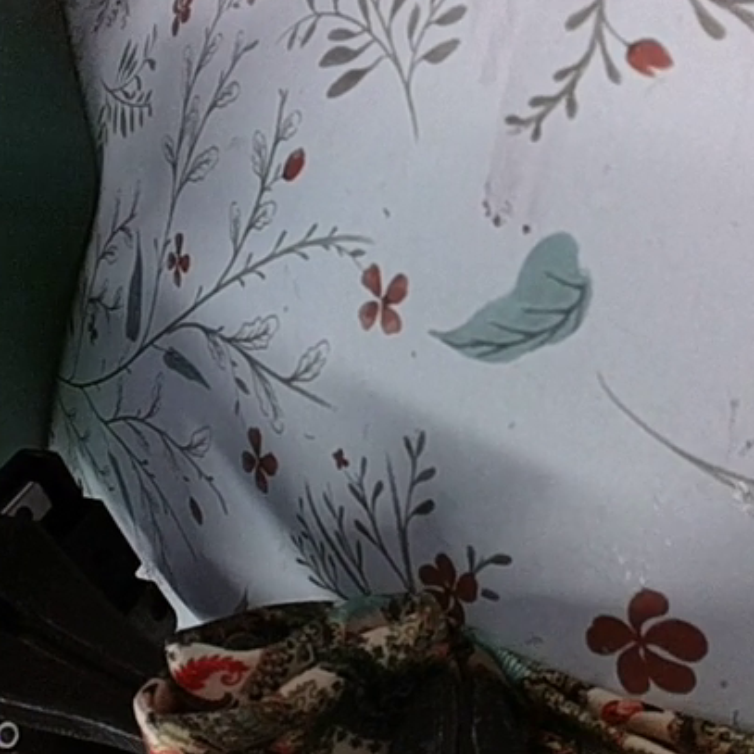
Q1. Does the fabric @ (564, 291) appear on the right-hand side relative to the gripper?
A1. Yes.

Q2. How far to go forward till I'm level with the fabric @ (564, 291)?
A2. About 1.7 centimetres.

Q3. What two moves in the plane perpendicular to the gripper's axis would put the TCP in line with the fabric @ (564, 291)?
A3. 1.4 centimetres to the right, 6.2 centimetres up.

